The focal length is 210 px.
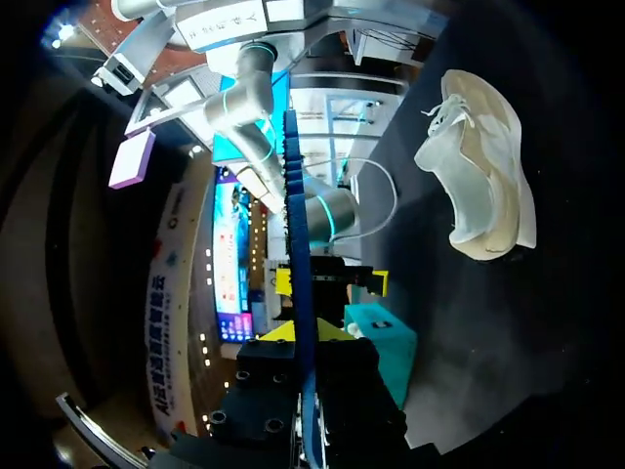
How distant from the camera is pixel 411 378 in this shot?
42.5 centimetres

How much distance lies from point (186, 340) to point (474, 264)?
19.698 feet

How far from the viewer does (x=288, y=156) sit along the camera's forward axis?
8.9 centimetres

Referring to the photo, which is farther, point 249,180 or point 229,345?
point 229,345

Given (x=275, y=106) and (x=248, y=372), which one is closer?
(x=248, y=372)

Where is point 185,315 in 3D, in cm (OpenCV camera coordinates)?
(-328.2, 197.6, 441.9)

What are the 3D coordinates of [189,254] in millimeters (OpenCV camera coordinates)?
(-3124, 392, 4694)

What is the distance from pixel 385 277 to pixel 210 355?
724.4 centimetres

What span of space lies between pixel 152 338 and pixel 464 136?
671.5 centimetres

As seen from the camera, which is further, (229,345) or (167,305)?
(229,345)

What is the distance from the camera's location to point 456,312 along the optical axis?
0.987 ft

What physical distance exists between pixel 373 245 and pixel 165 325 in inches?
231.84

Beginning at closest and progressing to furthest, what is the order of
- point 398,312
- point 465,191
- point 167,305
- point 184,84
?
point 465,191
point 398,312
point 184,84
point 167,305

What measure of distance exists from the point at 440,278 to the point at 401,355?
22.9 centimetres

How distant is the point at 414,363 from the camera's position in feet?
1.41

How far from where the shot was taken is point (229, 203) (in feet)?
20.20

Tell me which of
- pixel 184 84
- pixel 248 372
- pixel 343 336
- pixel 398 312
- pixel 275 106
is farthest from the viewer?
pixel 184 84

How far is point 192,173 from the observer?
4.93 metres

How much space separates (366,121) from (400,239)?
297.4 cm

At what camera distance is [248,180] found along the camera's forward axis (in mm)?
4917

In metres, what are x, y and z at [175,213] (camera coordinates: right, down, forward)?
(-3.702, -0.707, 4.752)

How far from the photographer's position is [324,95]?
2222mm

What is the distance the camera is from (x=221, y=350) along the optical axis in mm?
6109
